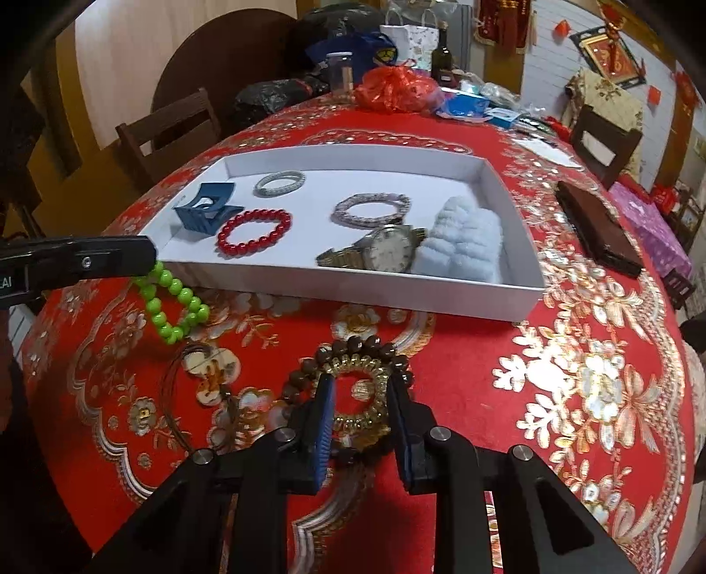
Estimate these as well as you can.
Operator: Please tell me whether the spot at (365,157) or the spot at (499,296) is farther from the camera.
Robot: Comparing how far the spot at (365,157) and the spot at (499,296) are from the camera, the farther is the spot at (365,157).
Operator: Quick one: the spot at (364,166) or the spot at (458,247), which is farther out from the camera?
Robot: In terms of distance to the camera, between the spot at (458,247) and the spot at (364,166) the larger belongs to the spot at (364,166).
Operator: How far off is the spot at (452,290) from whoever took this picture? Answer in cm.
Robot: The camera is separated from the spot at (452,290) by 14 centimeters.
Operator: Not the pixel distance, the real one: how far is the spot at (452,290) from the spot at (458,247)? Answer in cm.
Robot: From the spot at (452,290) to the spot at (458,247) it is 3 centimeters.
Operator: What's the camera's distance to the spot at (178,415)? Answer in cm.
Robot: From the viewpoint of this photo, the spot at (178,415) is 13 centimeters away.
Operator: In three-dimensional space, how far apart are the spot at (364,166) and the spot at (499,296)? Answer in cm.
Robot: Straight-line distance, the spot at (364,166) to the spot at (499,296): 23 centimeters.
Operator: Give me the depth of the spot at (153,367). Answer in cm.
Robot: The estimated depth of the spot at (153,367) from the camera is 15 centimeters.
Operator: Tell me how far it is between the spot at (365,157) and the spot at (178,415). Answer in cm.
Robot: The actual distance between the spot at (365,157) and the spot at (178,415) is close to 31 centimeters.
